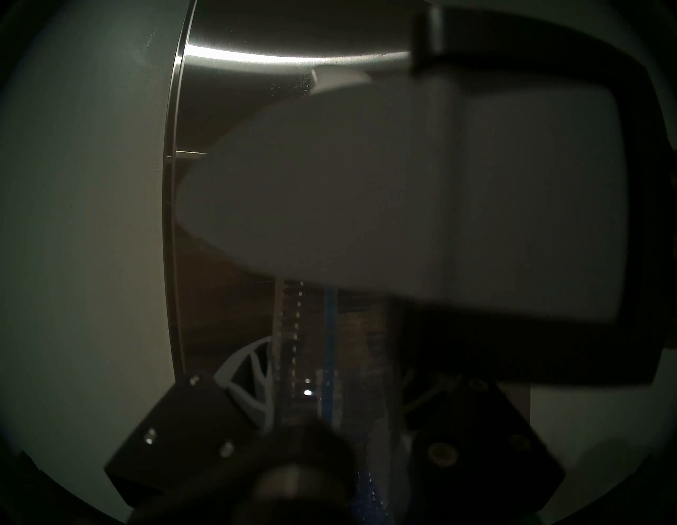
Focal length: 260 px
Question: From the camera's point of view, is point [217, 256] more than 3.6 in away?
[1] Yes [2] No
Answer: 1

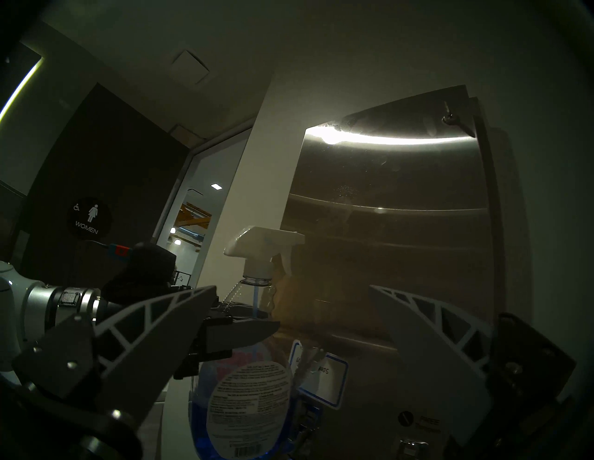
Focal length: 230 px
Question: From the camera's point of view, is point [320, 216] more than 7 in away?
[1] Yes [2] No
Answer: 1

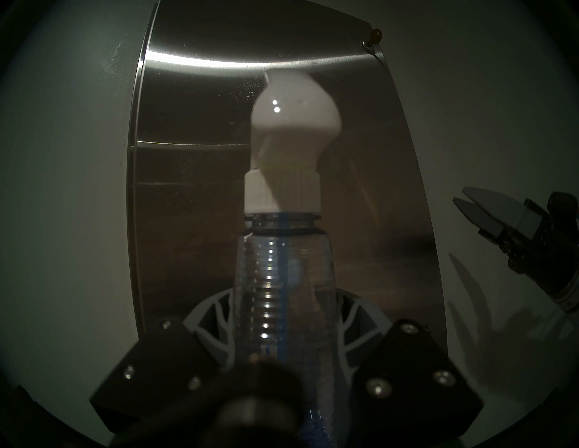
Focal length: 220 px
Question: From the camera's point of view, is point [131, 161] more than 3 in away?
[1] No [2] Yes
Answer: 2

